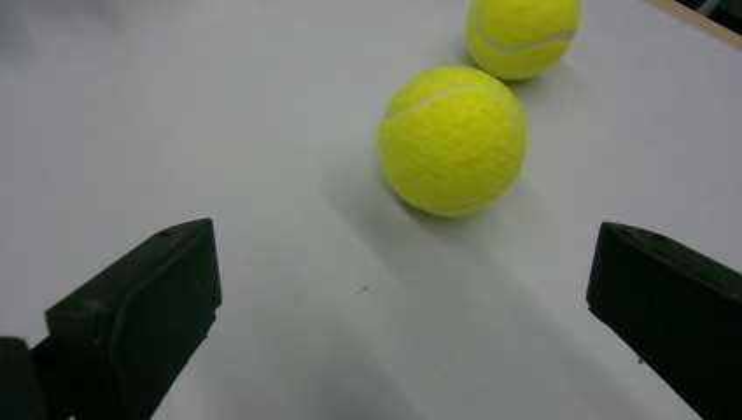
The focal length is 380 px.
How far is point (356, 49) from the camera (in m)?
0.258
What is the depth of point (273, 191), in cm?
18.9
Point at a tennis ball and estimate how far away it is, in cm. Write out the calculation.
Location: (452, 126)
Endpoints: (452, 67), (452, 216)
Apparent span = 216 - 67 = 149 px
Physical span ≈ 6.2 cm
Depth = focal length × physical span / apparent span = 380 × 6.2 / 149 = 15.8 cm
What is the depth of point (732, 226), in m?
0.212
